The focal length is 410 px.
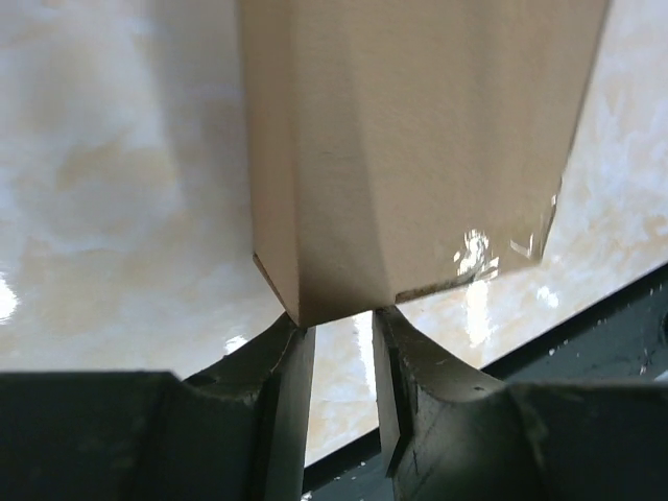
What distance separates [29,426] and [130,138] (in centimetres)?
10.7

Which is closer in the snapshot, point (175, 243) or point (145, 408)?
point (145, 408)

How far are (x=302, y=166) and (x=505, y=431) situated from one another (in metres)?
0.116

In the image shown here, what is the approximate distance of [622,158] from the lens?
226 millimetres

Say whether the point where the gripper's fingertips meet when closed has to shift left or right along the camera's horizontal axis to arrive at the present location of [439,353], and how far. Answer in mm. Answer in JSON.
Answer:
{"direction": "right", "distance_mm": 21}

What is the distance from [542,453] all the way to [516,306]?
0.749ft

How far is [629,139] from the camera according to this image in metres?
0.221

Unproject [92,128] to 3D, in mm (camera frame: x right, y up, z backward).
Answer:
(-70, 35, -115)

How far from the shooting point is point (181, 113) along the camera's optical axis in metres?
0.123

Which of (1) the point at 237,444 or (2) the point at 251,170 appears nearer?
(1) the point at 237,444

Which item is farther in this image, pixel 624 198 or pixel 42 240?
pixel 624 198

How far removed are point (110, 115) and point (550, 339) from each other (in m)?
0.280

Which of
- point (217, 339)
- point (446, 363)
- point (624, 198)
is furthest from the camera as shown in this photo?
point (624, 198)

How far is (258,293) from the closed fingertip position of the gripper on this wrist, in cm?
3.5

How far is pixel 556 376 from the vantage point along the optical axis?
290 millimetres

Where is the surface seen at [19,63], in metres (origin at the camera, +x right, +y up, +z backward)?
(-0.081, 0.048, -0.103)

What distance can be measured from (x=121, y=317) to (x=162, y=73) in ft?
0.269

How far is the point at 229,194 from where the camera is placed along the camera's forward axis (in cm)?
13.9

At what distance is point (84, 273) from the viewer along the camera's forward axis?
130 millimetres

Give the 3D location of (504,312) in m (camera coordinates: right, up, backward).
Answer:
(0.096, -0.036, -0.237)

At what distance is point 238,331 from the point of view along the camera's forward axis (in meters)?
0.164

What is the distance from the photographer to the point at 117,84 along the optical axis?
0.371 ft

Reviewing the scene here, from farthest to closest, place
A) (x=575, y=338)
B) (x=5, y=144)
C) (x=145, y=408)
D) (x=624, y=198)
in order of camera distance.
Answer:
(x=575, y=338) > (x=624, y=198) > (x=5, y=144) > (x=145, y=408)

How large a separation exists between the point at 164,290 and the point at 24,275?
0.133ft

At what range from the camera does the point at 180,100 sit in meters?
0.122

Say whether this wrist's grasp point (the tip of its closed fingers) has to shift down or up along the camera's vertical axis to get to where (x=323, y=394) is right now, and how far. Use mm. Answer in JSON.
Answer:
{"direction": "down", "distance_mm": 51}

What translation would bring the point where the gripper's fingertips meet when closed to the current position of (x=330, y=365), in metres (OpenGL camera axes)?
(-0.005, -0.035, -0.044)
